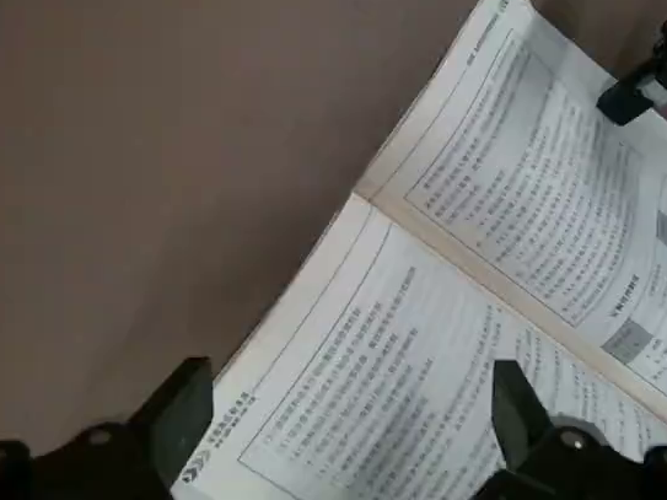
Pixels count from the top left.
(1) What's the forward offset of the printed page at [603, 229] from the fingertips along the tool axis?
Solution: 107mm in the pointing direction.
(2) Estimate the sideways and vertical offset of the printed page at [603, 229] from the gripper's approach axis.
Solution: Shift 127mm right and 28mm up.
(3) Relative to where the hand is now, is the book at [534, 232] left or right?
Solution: Right, I think.
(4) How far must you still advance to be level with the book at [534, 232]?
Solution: 94mm ahead.
